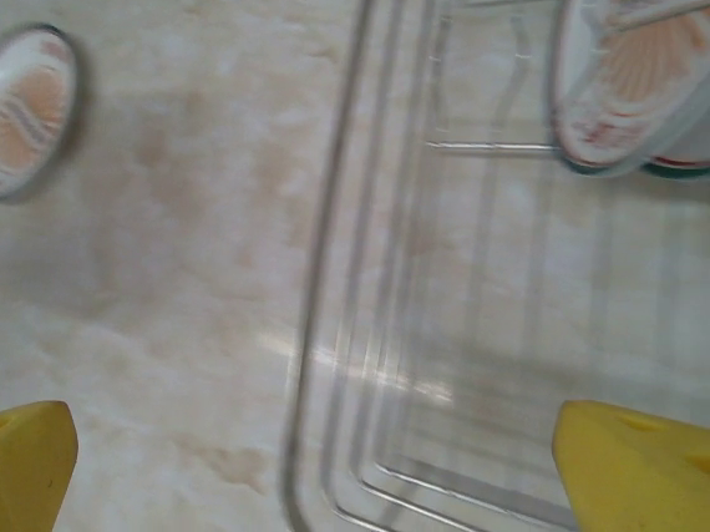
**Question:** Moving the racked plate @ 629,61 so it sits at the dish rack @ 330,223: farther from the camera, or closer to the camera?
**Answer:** Farther.

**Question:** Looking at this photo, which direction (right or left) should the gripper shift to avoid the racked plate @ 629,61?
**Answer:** Left.

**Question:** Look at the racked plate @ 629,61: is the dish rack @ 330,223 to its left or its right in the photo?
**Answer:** Left.

